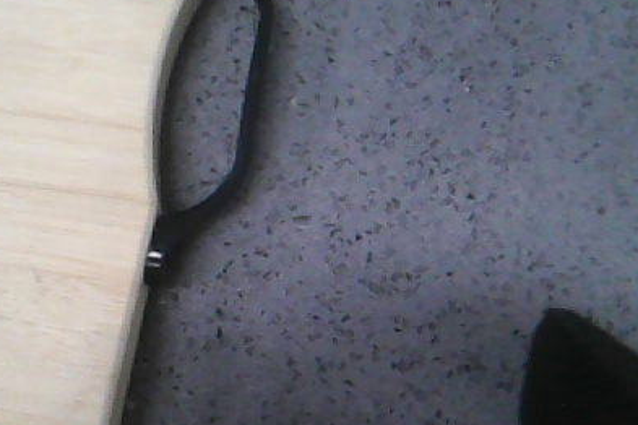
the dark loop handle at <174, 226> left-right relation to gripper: Left
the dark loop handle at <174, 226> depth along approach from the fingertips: 7.8 centimeters
